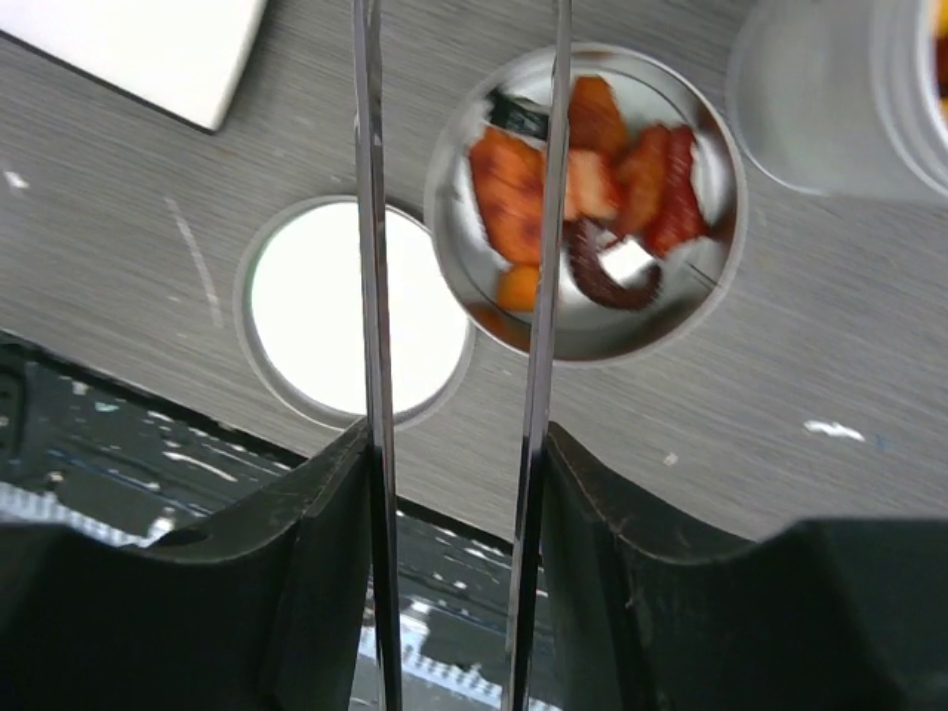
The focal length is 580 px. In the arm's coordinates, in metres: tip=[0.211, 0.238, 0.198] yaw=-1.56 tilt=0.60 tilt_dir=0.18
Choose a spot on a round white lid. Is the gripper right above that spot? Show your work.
Round white lid: pixel (301, 296)
Going straight down, the gripper lands at: (496, 317)
Offset right in the image ≈ -0.118 m
Offset up in the image ≈ 0.000 m
Image right, in the arm's axes = (cos(yaw), sin(yaw)) = (cos(-1.56), sin(-1.56)) = (0.011, -1.000)
Image up, in the arm's axes = (-sin(yaw), cos(yaw)) = (1.000, 0.011)
Move = offset right × image right + offset up × image up = -0.118 × (0.011, -1.000) + 0.000 × (1.000, 0.011) = (-0.001, 0.118) m
Goal = tip + move = (0.211, 0.238) + (-0.001, 0.118) = (0.210, 0.356) m
Length of the move = √((-0.001)² + 0.118²) = 0.118 m
Lined up (within 0.02 m)? 0.118 ≥ 0.02, so no
